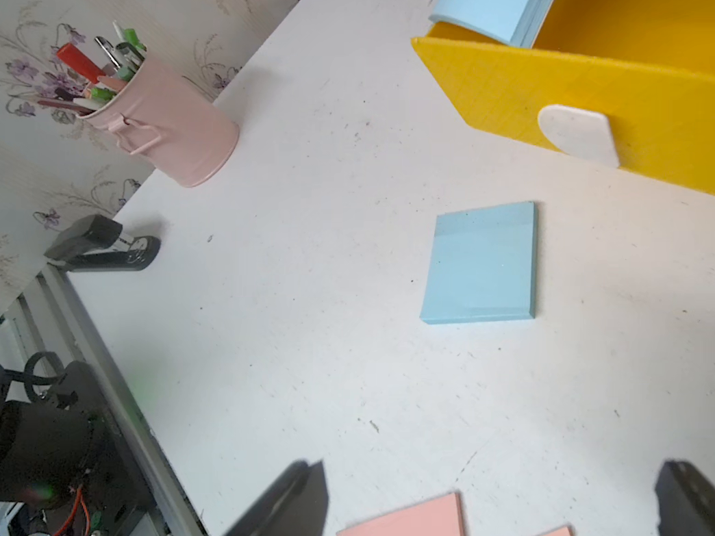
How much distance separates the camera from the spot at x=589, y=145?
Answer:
Approx. 231 millimetres
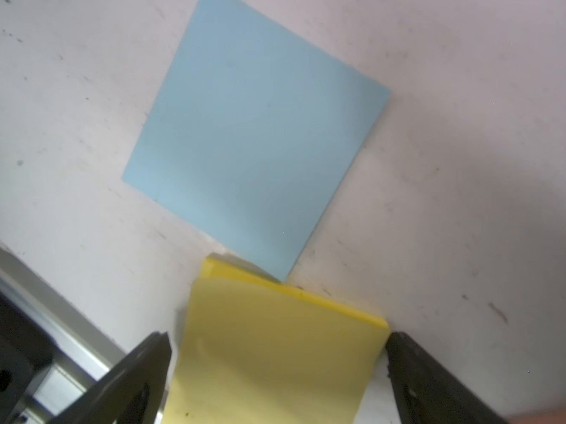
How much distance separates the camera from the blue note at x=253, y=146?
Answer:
Approx. 85 millimetres
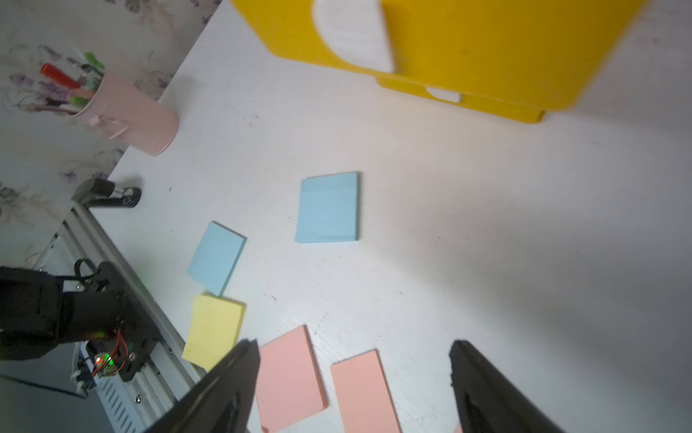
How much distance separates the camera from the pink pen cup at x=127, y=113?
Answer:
Approx. 386 millimetres
